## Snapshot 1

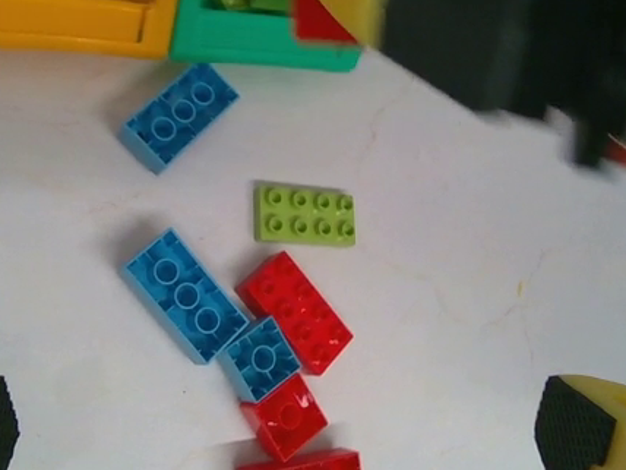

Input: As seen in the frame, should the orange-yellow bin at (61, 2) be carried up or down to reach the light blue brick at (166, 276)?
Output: down
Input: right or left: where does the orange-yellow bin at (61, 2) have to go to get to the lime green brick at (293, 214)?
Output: right
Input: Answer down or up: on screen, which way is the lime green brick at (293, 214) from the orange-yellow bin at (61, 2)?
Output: down
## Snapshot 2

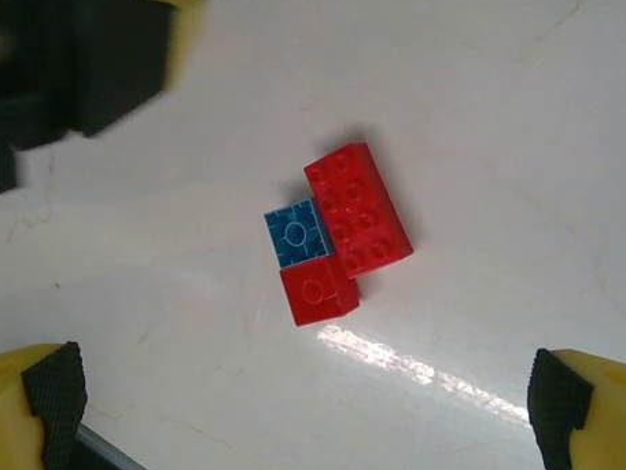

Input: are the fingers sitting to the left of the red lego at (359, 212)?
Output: Yes.
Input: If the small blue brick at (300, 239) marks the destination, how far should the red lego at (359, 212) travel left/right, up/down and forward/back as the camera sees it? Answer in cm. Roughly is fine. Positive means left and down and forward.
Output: (3, 2, 2)
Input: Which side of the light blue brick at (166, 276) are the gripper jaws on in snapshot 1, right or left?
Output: right
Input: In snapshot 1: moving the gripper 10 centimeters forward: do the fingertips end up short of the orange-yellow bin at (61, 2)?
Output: Yes.
